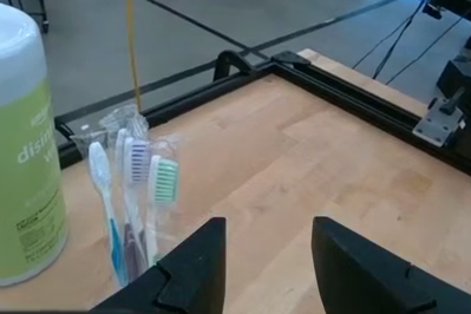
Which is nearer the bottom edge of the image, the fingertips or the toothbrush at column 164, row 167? The fingertips.
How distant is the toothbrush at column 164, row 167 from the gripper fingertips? Approximately 11.7 cm.
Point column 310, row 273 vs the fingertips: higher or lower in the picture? Lower.
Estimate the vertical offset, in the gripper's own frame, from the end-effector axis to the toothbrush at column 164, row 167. Down by 2.0 cm.
